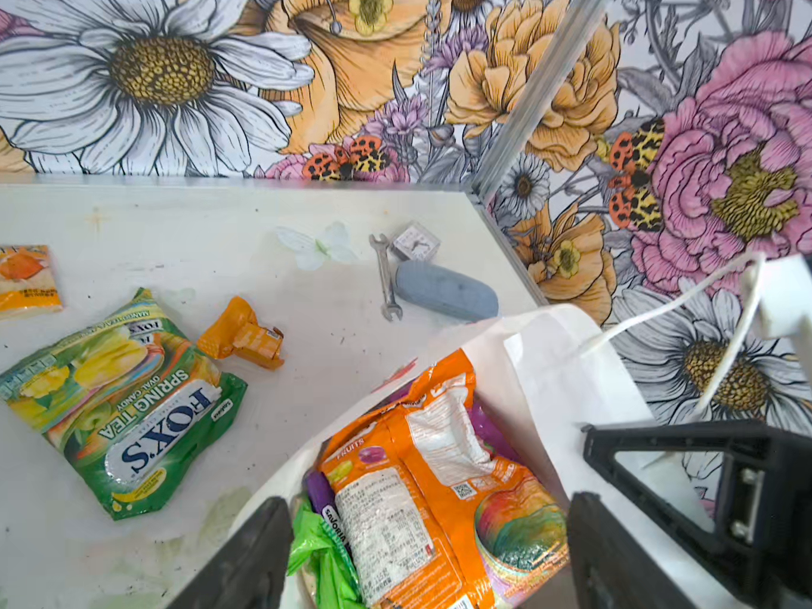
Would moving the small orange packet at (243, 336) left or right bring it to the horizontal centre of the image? Right
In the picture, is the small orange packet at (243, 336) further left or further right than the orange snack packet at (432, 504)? Left
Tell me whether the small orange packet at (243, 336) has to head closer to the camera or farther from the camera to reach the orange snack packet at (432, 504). Closer
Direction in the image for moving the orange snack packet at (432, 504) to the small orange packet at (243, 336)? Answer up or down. Up
